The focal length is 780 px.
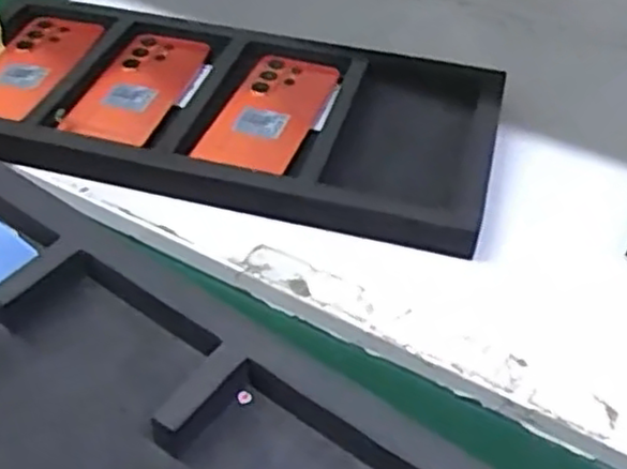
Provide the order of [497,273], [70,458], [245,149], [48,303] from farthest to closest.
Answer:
[245,149] → [497,273] → [48,303] → [70,458]

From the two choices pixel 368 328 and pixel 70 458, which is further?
pixel 368 328

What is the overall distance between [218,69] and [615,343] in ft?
1.340

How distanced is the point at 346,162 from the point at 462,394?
0.200 m

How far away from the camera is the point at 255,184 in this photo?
57.0cm

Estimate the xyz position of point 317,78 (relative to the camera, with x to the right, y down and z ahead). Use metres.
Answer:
(0.004, -0.140, 0.691)

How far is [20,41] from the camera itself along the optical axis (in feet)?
2.415

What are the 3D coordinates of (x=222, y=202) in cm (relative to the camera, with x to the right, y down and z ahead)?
(-6.8, -2.4, 58.2)

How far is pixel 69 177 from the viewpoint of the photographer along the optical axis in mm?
606

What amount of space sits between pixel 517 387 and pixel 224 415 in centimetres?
20.3

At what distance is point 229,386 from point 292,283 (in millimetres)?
178

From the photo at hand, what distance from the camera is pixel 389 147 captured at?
62.2 cm

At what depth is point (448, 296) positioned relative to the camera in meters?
0.528

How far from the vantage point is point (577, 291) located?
0.535 m

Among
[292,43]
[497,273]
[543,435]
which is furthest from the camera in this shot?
[292,43]

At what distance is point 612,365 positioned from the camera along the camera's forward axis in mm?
492

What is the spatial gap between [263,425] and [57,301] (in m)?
0.134

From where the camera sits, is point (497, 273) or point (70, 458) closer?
point (70, 458)

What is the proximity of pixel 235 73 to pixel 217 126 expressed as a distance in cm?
8.1

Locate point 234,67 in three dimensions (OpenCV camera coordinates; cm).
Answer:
(-7.2, -15.2, 69.9)

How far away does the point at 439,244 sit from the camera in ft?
1.815

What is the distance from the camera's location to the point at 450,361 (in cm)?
49.3

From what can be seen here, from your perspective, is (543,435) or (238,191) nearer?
(543,435)
